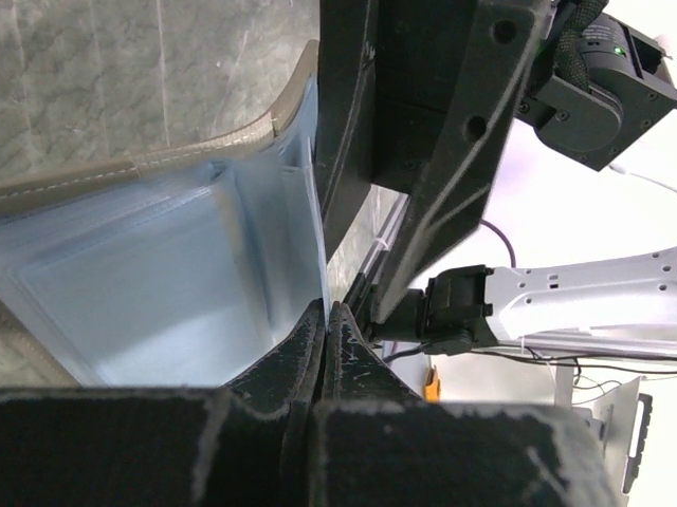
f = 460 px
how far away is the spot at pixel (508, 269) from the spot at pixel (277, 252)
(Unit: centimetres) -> 37.5 cm
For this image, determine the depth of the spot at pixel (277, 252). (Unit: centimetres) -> 14.9 cm
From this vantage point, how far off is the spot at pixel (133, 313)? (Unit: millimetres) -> 136 mm
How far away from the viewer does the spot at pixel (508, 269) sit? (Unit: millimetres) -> 469 mm
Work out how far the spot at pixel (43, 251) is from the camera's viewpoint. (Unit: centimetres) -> 11.7 cm
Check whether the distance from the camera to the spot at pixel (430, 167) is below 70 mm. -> no
